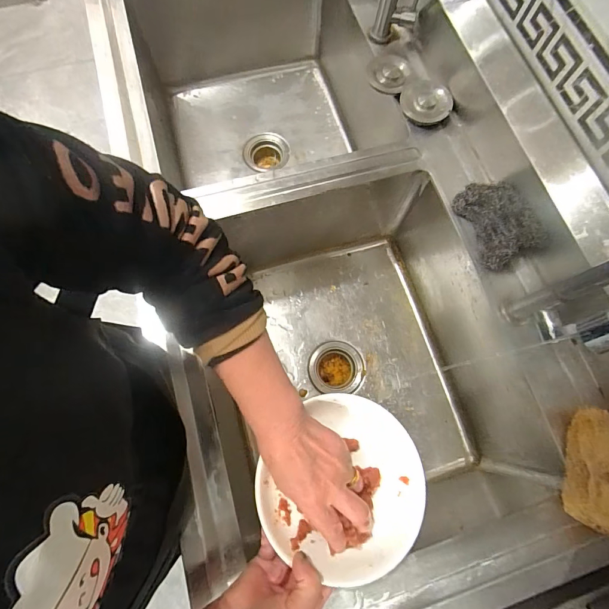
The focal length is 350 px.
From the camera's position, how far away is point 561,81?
454mm

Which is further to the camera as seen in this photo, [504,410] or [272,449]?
[504,410]

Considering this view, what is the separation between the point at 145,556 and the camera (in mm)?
292

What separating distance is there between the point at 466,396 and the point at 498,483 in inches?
6.42

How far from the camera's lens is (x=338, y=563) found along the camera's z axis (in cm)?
34.9

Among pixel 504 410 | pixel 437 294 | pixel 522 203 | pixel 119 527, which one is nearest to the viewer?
pixel 119 527

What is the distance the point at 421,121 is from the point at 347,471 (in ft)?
1.81

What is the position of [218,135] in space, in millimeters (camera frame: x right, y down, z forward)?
(-214, -419, 872)

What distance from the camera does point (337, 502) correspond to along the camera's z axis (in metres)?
0.33

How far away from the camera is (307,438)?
1.123ft

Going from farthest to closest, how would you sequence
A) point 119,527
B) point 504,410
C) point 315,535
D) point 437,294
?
1. point 437,294
2. point 504,410
3. point 315,535
4. point 119,527

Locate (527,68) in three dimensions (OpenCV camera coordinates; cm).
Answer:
(31.5, -33.3, 49.7)

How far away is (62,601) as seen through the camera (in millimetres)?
165

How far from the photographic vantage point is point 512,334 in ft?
1.66

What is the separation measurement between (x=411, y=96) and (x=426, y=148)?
3.70 inches

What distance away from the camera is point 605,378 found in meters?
0.47

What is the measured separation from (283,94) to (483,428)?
895 millimetres

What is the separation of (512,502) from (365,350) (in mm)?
346

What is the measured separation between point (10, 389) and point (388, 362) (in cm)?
63.0

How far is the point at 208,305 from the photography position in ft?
1.00

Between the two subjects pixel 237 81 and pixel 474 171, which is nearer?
pixel 474 171

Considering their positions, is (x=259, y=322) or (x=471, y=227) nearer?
(x=259, y=322)

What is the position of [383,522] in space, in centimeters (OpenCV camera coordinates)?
(8.5, 23.3, 37.5)
